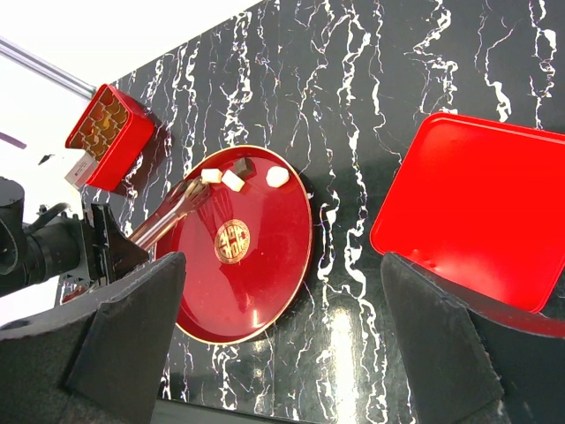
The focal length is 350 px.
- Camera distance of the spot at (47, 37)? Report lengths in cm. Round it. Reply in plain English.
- About 79 cm from the camera.
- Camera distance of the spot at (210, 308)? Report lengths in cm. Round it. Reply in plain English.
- About 53 cm from the camera.
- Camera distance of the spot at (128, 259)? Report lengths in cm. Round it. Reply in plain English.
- About 44 cm from the camera.
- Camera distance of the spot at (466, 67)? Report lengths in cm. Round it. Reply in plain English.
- About 42 cm from the camera.
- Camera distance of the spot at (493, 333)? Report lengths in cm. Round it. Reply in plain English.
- About 7 cm from the camera.
